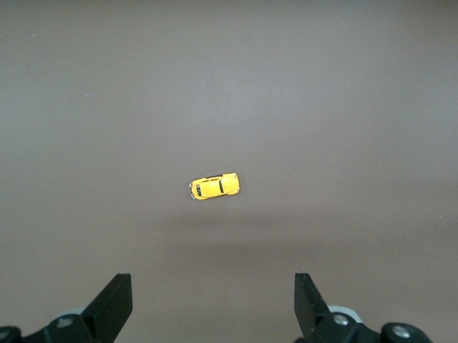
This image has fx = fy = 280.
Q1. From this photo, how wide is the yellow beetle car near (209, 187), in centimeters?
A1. 4.3 centimeters

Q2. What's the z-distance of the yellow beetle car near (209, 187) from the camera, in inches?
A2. 23.5 inches

